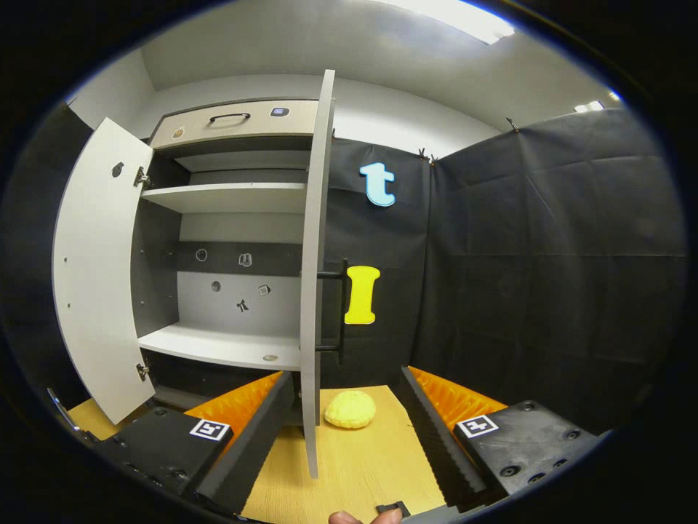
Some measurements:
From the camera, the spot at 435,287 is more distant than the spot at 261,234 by 40.0 centimeters.
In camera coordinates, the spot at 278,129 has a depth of 47.5 centimeters.
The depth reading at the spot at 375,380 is 116.9 centimeters.
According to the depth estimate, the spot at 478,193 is 96.9 centimeters from the camera.
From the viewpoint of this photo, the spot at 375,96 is 137.0 centimeters away.
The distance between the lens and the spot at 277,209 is 71.2 centimeters.
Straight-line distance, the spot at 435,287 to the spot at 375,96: 163.1 centimeters.
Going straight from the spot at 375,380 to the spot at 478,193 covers 125.8 centimeters.
